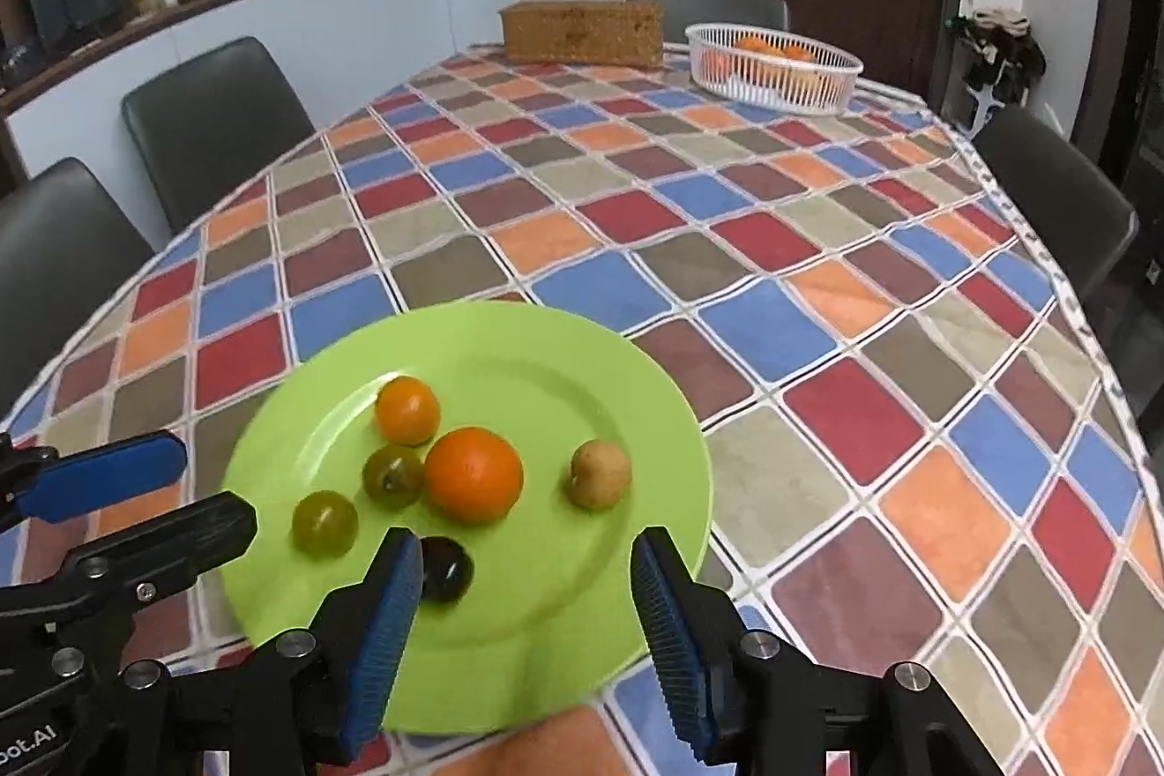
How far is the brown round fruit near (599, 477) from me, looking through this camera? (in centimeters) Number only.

20.8

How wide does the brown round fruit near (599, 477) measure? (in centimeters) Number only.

2.5

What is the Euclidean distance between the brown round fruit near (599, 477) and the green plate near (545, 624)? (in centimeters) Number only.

6.0

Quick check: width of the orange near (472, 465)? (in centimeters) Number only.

4.0

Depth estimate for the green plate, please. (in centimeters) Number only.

18.4

